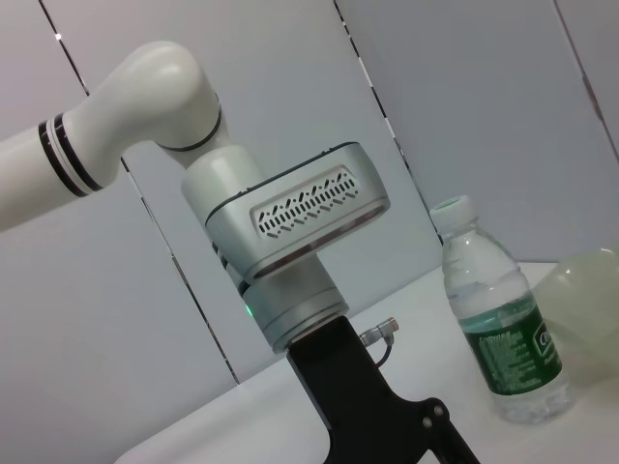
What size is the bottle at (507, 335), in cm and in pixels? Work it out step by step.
Actual size: about 18.0 cm
Endpoints: (447, 201), (546, 420)
Size in pixels = sqrt((546 - 447)^2 + (420 - 201)^2) = 240 px
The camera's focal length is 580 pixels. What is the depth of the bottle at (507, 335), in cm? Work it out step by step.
Distance from the camera = focal length * actual size / size in pixels = 580 * 18.0 / 240 = 43.5 cm
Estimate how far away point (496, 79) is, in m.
0.703
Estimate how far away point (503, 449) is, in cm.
43.1
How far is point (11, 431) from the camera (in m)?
0.783
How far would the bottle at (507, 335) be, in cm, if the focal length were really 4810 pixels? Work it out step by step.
Distance from the camera = focal length * actual size / size in pixels = 4810 * 18.0 / 240 = 360.8 cm
